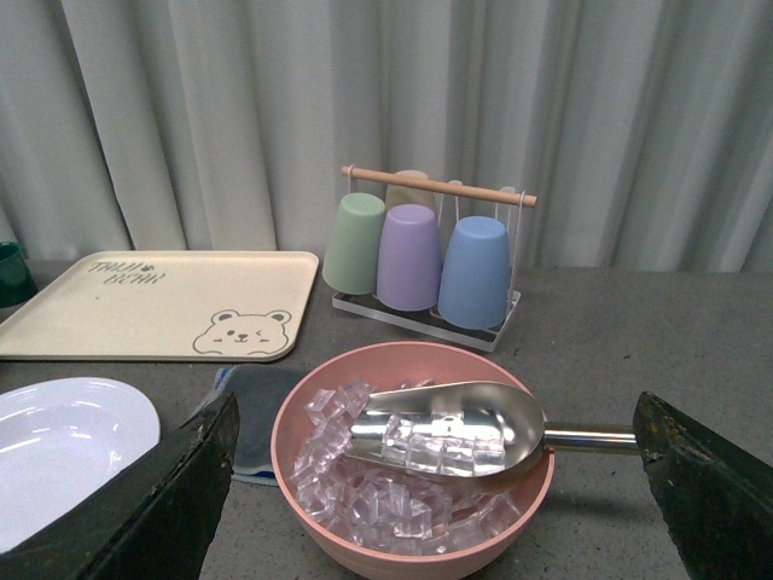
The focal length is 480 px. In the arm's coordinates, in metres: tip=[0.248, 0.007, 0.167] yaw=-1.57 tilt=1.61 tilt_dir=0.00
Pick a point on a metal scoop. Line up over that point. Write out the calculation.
Metal scoop: at (476, 410)
Going straight down, the gripper lands: below the picture
Gap right in the picture ≈ 0.053 m
Gap up in the picture ≈ 0.202 m
Picture right, in the arm's axes = (cos(yaw), sin(yaw)) = (cos(-1.57), sin(-1.57)) = (0.001, -1.000)
Picture up, in the arm's axes = (-sin(yaw), cos(yaw)) = (1.000, 0.001)
Move = gap right · picture right + gap up · picture up = 0.053 · (0.001, -1.000) + 0.202 · (1.000, 0.001) = (0.202, -0.053) m
New position = tip + move = (0.248, 0.007) + (0.202, -0.053) = (0.450, -0.046) m
Distance to move = √(0.202² + (-0.053)²) = 0.209 m
Lined up to begin with (within 0.02 m)? 0.209 ≥ 0.02, so no
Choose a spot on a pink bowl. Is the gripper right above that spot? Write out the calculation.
Pink bowl: at (384, 365)
Going straight down, the gripper lands: below the picture
Gap right in the picture ≈ -0.016 m
Gap up in the picture ≈ 0.275 m
Picture right, in the arm's axes = (cos(yaw), sin(yaw)) = (cos(-1.57), sin(-1.57)) = (0.001, -1.000)
Picture up, in the arm's axes = (-sin(yaw), cos(yaw)) = (1.000, 0.001)
Move = gap right · picture right + gap up · picture up = -0.016 · (0.001, -1.000) + 0.275 · (1.000, 0.001) = (0.275, 0.016) m
New position = tip + move = (0.248, 0.007) + (0.275, 0.016) = (0.523, 0.023) m
Distance to move = √(0.275² + 0.016²) = 0.275 m
Lined up (within 0.02 m)? 0.275 ≥ 0.02, so no
